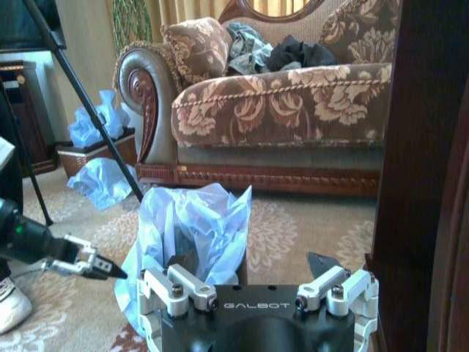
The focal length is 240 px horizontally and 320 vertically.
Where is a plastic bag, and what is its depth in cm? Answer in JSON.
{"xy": [100, 180], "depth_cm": 147.6}
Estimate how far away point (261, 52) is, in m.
1.46
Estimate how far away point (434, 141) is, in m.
0.58
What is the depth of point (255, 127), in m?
1.00
